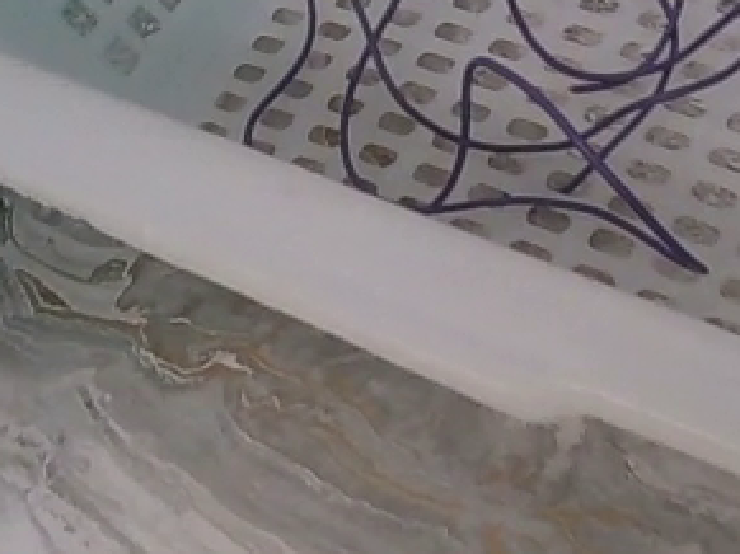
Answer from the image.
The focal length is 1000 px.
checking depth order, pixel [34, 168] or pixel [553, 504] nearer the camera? Pixel [34, 168].
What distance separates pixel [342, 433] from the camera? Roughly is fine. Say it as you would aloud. Nine inches.
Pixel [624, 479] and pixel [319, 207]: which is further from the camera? Pixel [624, 479].
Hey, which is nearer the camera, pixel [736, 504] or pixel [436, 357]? Pixel [436, 357].
